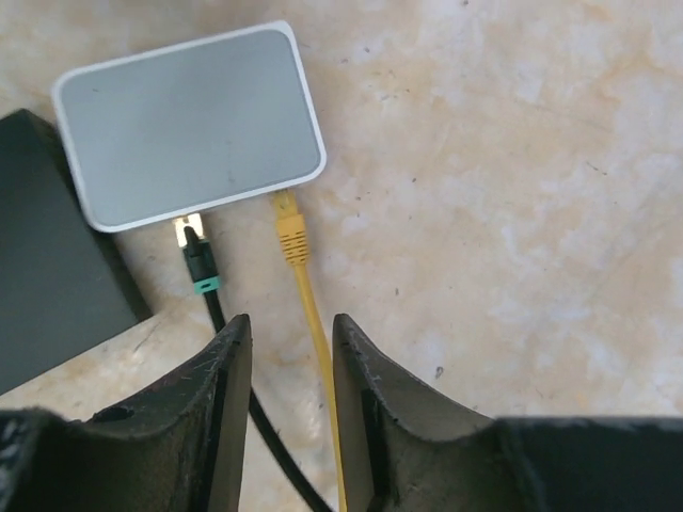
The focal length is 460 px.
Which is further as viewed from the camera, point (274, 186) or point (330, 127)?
point (330, 127)

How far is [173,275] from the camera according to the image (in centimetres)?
20.8

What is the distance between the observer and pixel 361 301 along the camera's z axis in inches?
8.72

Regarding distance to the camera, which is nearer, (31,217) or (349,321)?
(349,321)

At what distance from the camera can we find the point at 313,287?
0.218 metres

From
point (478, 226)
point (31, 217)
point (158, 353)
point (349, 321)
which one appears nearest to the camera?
point (349, 321)

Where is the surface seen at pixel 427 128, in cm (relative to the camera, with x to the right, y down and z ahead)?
(4.1, -6.1, 22.6)

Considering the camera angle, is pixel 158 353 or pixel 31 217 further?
pixel 158 353

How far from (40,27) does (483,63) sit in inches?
8.23

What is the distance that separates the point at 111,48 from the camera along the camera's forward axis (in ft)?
0.668

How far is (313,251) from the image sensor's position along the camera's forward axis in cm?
21.8

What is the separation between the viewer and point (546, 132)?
0.774 ft

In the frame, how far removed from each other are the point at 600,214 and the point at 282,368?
175 mm

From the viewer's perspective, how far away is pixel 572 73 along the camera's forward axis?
23.8 centimetres

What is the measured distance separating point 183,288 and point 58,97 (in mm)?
95

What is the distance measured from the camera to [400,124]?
0.736ft

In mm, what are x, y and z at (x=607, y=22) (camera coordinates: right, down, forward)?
(133, -117, 241)

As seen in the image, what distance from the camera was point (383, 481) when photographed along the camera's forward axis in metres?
0.064

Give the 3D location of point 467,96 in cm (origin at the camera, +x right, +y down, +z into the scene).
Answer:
(6.1, -7.8, 23.0)

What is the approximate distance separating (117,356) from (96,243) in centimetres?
5.7

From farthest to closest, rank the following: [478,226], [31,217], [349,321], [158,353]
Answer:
[478,226] → [158,353] → [31,217] → [349,321]

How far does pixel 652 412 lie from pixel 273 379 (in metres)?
0.193

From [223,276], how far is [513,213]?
0.144 m
